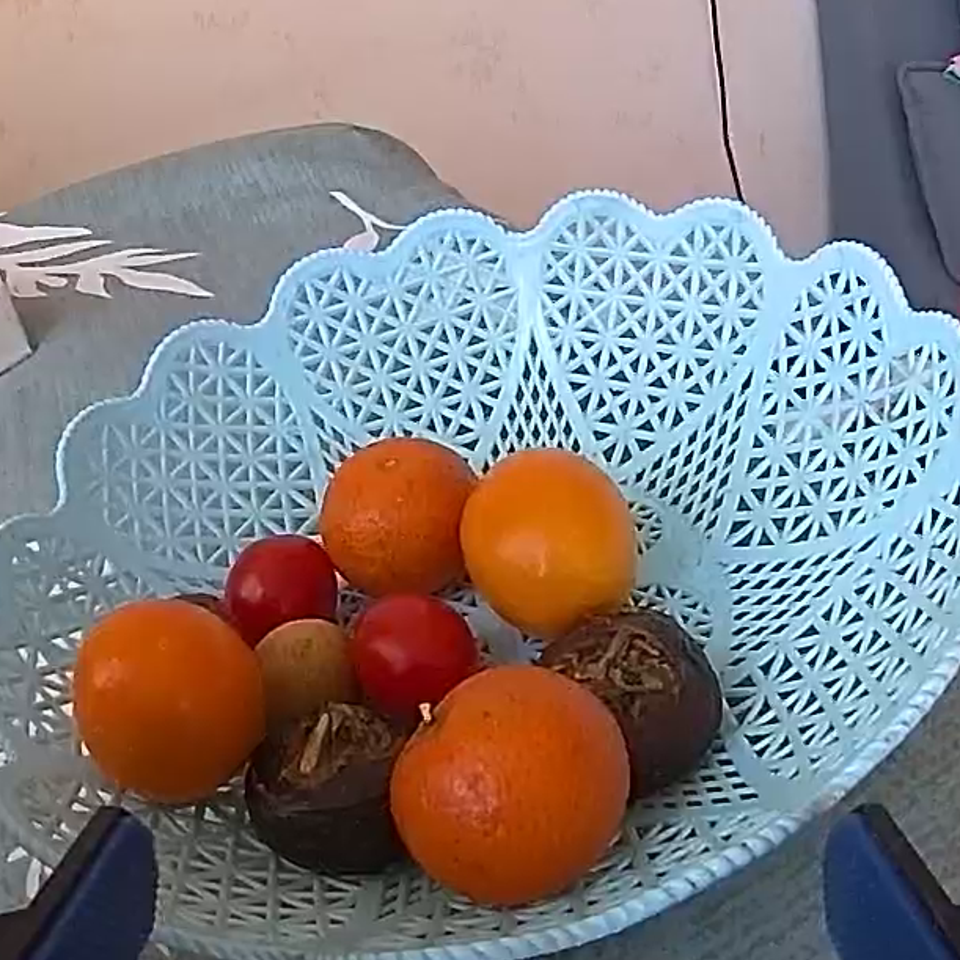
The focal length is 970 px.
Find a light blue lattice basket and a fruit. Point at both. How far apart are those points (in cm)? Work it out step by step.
Light blue lattice basket: pixel (775, 415), depth ≈ 22.5 cm
Fruit: pixel (512, 784), depth ≈ 14.1 cm
Gap in the image plane ≈ 9.6 cm
Depth gap = 22.5 − 14.1 = 8.4 cm
Straight-line distance = √(gap in the image plane² + depth gap²) = √(9.6² + 8.4²) = 12.8 cm
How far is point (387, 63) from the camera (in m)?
1.107
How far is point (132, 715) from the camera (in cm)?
16.5
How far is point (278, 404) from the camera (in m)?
0.268
